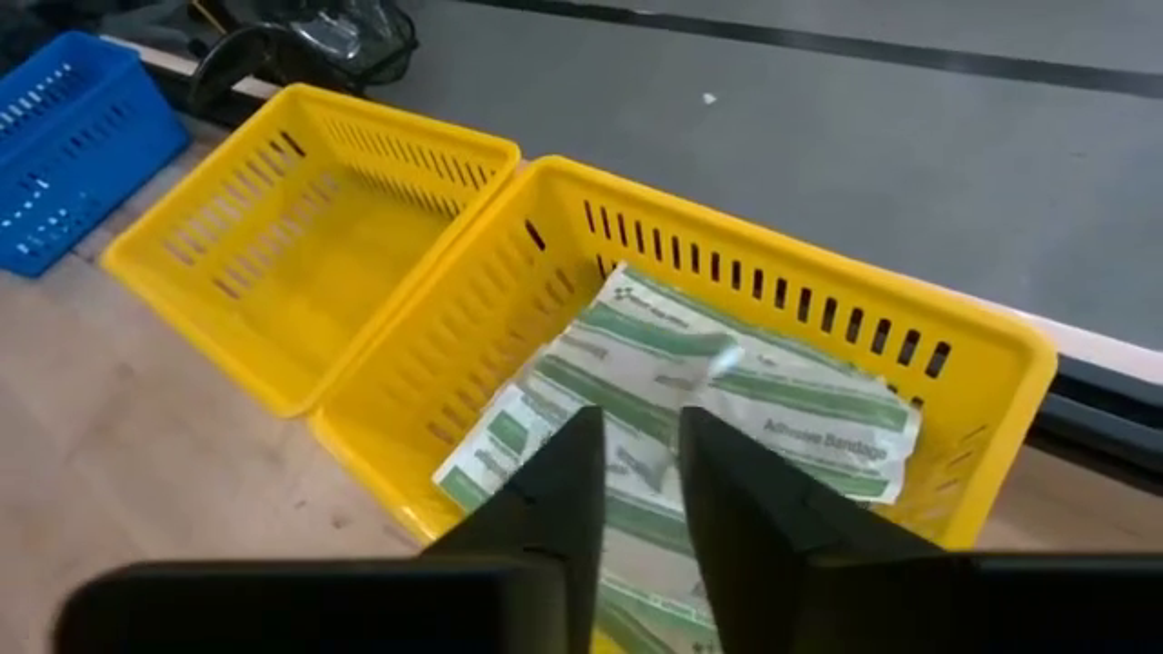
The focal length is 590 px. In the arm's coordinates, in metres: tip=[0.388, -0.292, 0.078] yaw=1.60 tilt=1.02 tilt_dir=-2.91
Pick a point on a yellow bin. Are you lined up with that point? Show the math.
Yellow bin: at (991, 364)
Spot straight below the gripper: (711, 543)
Error right in the picture ≈ 0.072 m
Error up in the picture ≈ 0.022 m
Picture right, in the arm's axes = (cos(yaw), sin(yaw)) = (cos(1.60), sin(1.60)) = (-0.029, 1.000)
Picture up, in the arm's axes = (-sin(yaw), cos(yaw)) = (-1.000, -0.029)
Move = error right × picture right + error up × picture up = 0.072 × (-0.029, 1.000) + 0.022 × (-1.000, -0.029) = (-0.024, 0.071) m
Target = tip + move = (0.388, -0.292) + (-0.024, 0.071) = (0.364, -0.221) m
Distance to move = √((-0.024)² + 0.071²) = 0.075 m
Lined up (within 0.02 m)? 0.075 ≥ 0.02, so no
